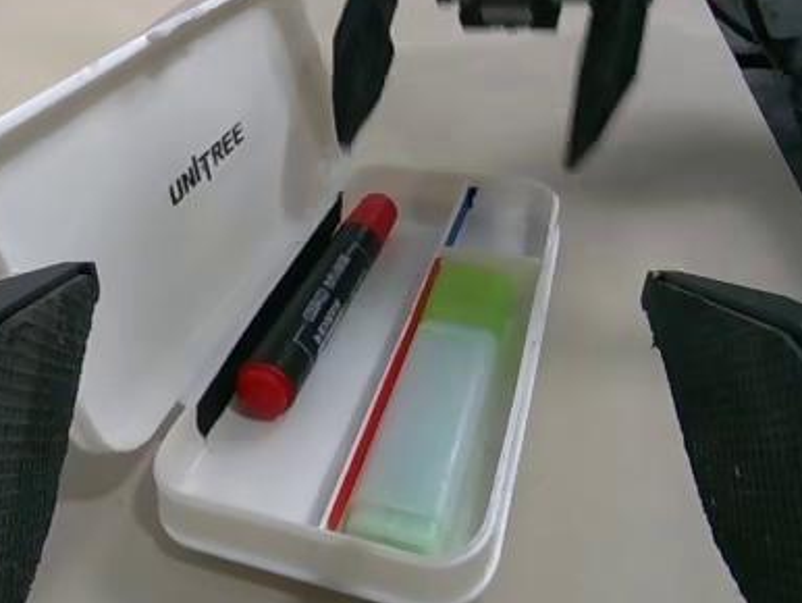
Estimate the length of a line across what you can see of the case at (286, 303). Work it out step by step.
Actual span ~ 14.3 cm
Edge pixels: (33, 100), (511, 484)
Span in the image = sqrt((511 - 33)**2 + (484 - 100)**2) = 613 px
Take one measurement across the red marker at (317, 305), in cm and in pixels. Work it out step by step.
Actual span ~ 1.5 cm
Edge pixels: (297, 294), (340, 319)
Span in the image = sqrt((340 - 297)**2 + (319 - 294)**2) = 50 px
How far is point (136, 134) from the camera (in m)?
0.211
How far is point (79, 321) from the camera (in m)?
0.097
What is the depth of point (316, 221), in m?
0.299
